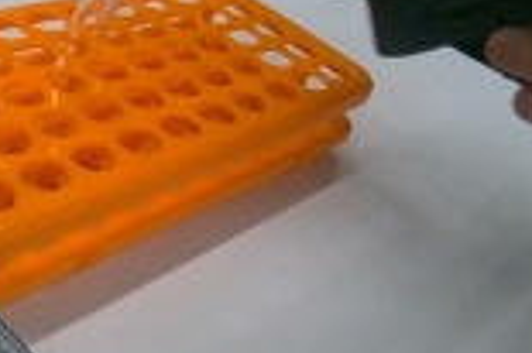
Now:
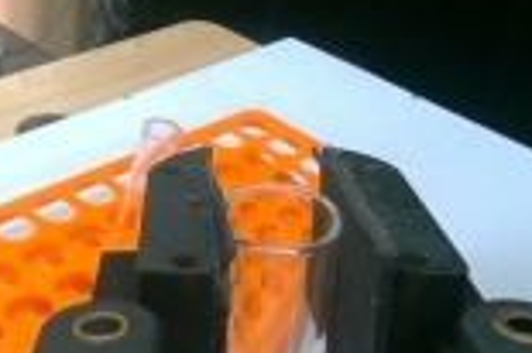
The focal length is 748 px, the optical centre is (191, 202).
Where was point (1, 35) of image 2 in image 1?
out of view
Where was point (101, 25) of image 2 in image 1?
out of view
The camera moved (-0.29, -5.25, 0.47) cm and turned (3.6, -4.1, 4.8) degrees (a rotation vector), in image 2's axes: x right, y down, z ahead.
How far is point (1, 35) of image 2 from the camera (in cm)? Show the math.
Same point in image 1: out of view, so can't triangulate
Estimated depth ≈ 214.3 cm
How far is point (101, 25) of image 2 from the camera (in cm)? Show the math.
Same point in image 1: out of view, so can't triangulate
Estimated depth ≈ 193.0 cm
